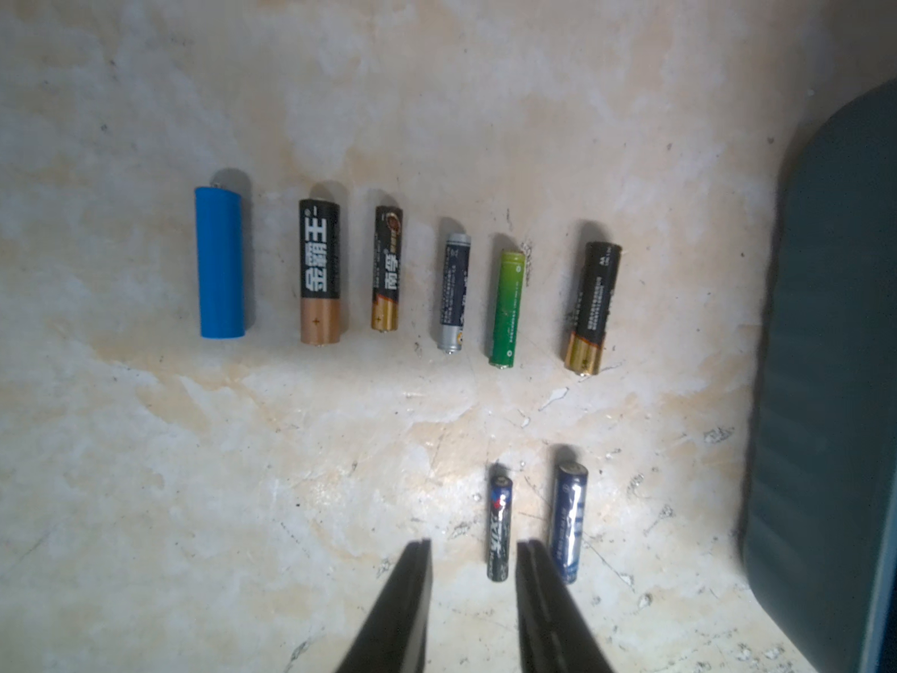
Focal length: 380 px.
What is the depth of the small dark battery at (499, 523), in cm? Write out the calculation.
True span ≈ 4.6 cm
Edge pixels: (498, 581), (500, 474)
Span in the image = √((500 - 498)² + (581 - 474)²) = 107 px
Depth = focal length · true span / span in the image = 380 · 4.6 / 107 = 16.3 cm
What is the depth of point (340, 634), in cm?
17.0
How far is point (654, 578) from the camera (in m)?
0.18
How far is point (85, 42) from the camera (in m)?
0.13
